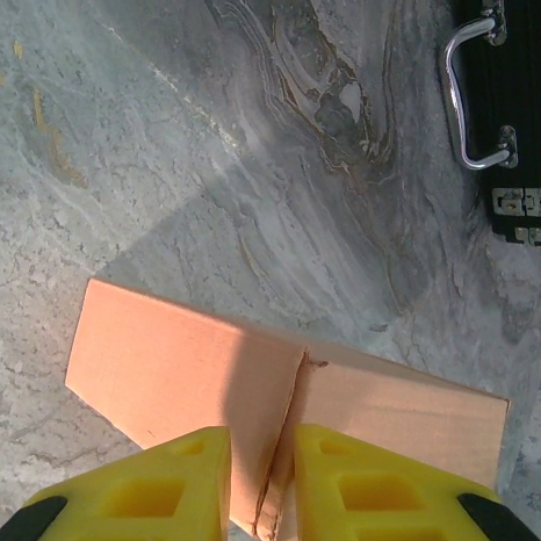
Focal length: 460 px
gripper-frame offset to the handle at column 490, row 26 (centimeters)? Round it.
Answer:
Right: 15cm / up: 9cm / forward: 27cm
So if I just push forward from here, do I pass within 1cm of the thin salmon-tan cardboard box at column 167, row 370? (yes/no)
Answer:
No
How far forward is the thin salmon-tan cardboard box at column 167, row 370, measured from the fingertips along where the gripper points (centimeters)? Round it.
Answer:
Approximately 3cm
